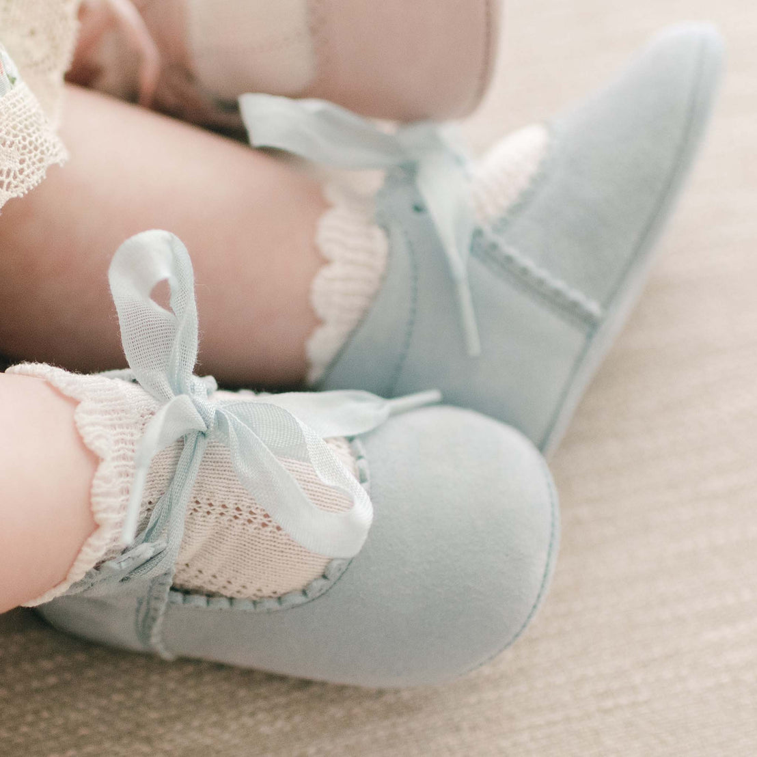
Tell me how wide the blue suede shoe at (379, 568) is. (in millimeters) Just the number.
58
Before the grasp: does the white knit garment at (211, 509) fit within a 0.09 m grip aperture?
yes
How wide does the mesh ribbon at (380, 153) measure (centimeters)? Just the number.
1.4
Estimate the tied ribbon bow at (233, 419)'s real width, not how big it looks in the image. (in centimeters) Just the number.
6.5
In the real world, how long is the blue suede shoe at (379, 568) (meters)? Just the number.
0.111
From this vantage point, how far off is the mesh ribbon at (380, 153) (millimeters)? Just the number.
241
